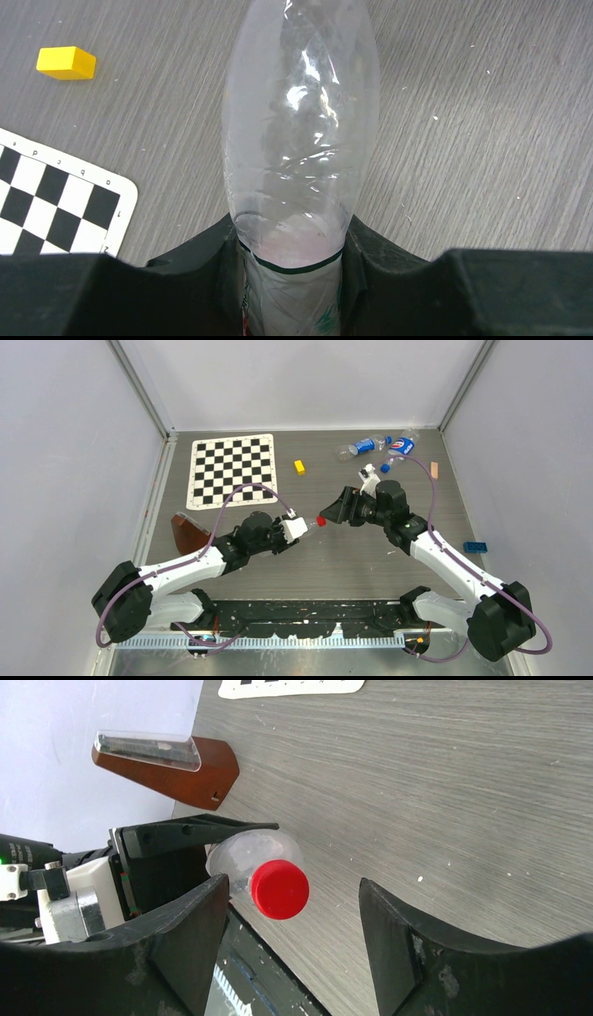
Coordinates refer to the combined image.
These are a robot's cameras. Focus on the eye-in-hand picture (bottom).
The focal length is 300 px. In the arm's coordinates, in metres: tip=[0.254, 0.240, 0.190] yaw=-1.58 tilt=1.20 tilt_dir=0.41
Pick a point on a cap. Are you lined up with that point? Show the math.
Cap: pixel (279, 888)
Going straight down, the gripper lands at: (436, 887)
Gap right in the picture ≈ -0.015 m
Gap up in the picture ≈ -0.002 m
Picture right, in the arm's axes = (cos(yaw), sin(yaw)) = (cos(-1.58), sin(-1.58)) = (-0.009, -1.000)
Picture up, in the arm's axes = (-sin(yaw), cos(yaw)) = (1.000, -0.009)
Move = gap right * picture right + gap up * picture up = -0.015 * (-0.009, -1.000) + (-0.002) * (1.000, -0.009) = (-0.002, 0.015) m
New position = tip + move = (0.254, 0.240) + (-0.002, 0.015) = (0.252, 0.255) m
Distance to move = sqrt((-0.002)^2 + 0.015^2) = 0.015 m
Lined up (within 0.02 m)? 0.015 < 0.02, so yes
